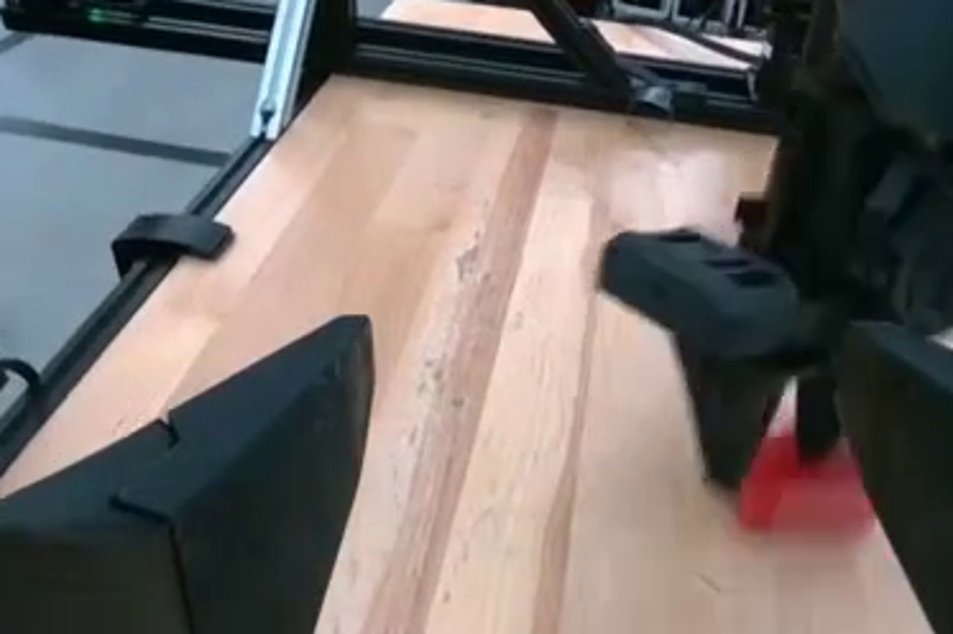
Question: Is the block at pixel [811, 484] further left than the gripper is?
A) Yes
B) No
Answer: B

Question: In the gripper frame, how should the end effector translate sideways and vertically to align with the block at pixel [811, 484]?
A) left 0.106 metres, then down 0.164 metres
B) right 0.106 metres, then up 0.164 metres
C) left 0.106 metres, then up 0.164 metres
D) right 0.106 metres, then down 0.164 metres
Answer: D

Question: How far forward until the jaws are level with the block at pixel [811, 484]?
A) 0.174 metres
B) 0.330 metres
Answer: A

